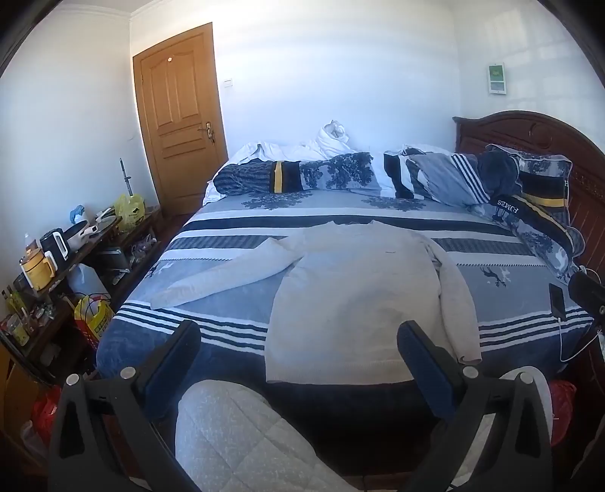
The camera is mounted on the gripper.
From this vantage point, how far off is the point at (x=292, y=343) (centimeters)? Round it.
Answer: 51 cm
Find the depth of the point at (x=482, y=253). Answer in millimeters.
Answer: 716 mm
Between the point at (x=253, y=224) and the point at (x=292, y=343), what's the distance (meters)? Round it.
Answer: 0.61 m
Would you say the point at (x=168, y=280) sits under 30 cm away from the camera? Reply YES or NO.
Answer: NO
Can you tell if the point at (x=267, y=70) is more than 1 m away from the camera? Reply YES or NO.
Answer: YES
